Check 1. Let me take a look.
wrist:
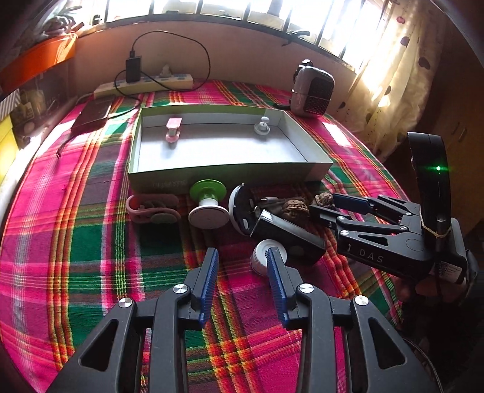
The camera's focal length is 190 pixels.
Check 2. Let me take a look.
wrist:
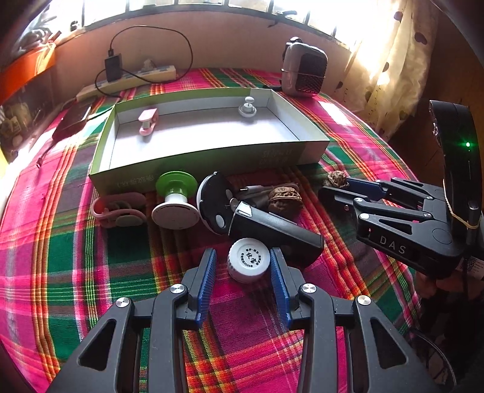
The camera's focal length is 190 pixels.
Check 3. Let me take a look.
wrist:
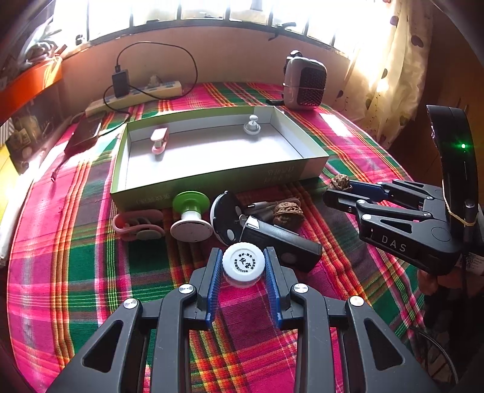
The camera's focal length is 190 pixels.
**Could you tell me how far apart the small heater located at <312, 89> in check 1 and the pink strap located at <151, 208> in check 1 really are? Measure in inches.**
The vector from the small heater located at <312, 89> in check 1 to the pink strap located at <151, 208> in check 1 has a length of 16.1in.

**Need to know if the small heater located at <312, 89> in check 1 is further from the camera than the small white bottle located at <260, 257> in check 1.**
yes

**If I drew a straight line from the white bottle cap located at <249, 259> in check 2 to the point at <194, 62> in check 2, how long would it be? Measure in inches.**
In the real scene, the white bottle cap located at <249, 259> in check 2 and the point at <194, 62> in check 2 are separated by 22.2in, point to point.

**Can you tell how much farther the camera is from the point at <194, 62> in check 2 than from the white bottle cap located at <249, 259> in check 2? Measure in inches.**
The difference in camera distance, the point at <194, 62> in check 2 minus the white bottle cap located at <249, 259> in check 2, is 11.9in.

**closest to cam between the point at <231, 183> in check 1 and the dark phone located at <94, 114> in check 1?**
Looking at the point at <231, 183> in check 1 and the dark phone located at <94, 114> in check 1, the camera sits closer to the point at <231, 183> in check 1.

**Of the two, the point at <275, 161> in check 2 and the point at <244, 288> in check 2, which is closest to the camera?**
Comparing the point at <275, 161> in check 2 and the point at <244, 288> in check 2, the smaller distance from the camera belongs to the point at <244, 288> in check 2.

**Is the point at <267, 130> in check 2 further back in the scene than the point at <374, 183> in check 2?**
yes

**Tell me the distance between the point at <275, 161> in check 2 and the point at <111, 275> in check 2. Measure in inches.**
The point at <275, 161> in check 2 and the point at <111, 275> in check 2 sit about 7.0in from each other.

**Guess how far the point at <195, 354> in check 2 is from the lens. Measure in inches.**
Seen from the camera, the point at <195, 354> in check 2 lies at a depth of 3.4in.

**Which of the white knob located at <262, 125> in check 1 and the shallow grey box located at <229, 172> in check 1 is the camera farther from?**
Out of the white knob located at <262, 125> in check 1 and the shallow grey box located at <229, 172> in check 1, the one further from the camera is the white knob.

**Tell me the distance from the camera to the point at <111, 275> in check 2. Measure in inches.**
In camera coordinates, the point at <111, 275> in check 2 has a depth of 4.1in.

